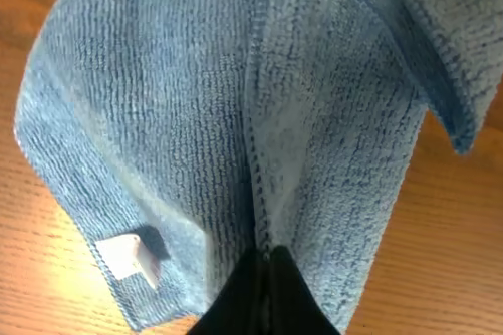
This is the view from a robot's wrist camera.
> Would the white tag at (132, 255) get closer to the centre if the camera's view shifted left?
Yes.
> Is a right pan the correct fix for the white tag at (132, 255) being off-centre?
No.
